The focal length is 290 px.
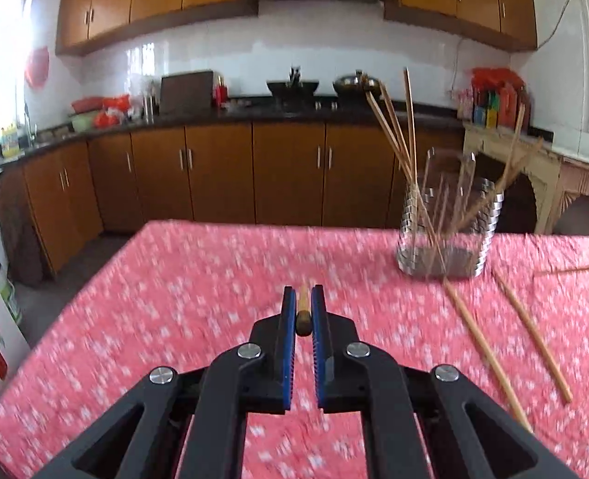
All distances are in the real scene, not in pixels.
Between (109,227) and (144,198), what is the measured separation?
43.3cm

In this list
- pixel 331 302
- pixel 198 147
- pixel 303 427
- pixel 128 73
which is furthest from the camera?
pixel 128 73

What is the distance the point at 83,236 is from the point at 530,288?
2.068 metres

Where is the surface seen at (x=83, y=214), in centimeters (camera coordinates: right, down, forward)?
(-135.0, -13.4, 145.5)

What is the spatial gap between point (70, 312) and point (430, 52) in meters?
2.263

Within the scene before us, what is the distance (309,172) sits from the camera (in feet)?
4.779

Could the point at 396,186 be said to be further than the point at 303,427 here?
Yes

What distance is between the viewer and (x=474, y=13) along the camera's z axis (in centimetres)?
106.9

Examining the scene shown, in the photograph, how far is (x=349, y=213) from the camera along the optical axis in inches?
61.42

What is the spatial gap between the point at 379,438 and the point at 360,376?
0.082 feet

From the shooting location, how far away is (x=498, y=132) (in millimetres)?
934

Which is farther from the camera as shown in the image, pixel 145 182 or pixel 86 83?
pixel 86 83

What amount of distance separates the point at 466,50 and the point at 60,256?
3039mm

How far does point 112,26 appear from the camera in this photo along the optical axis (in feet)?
3.933

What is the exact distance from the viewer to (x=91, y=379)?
20.4 centimetres

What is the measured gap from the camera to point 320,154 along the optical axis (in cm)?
140.6

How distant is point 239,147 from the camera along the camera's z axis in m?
1.405

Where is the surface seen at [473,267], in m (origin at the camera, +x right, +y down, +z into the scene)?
(0.257, 0.044, 0.355)

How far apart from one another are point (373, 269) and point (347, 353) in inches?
13.05

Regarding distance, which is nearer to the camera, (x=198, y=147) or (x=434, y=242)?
(x=434, y=242)

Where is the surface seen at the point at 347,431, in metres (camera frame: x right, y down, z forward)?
(0.040, 0.154, 0.188)

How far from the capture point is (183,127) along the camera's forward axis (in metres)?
1.361

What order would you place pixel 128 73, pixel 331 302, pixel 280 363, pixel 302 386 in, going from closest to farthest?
pixel 280 363, pixel 302 386, pixel 331 302, pixel 128 73
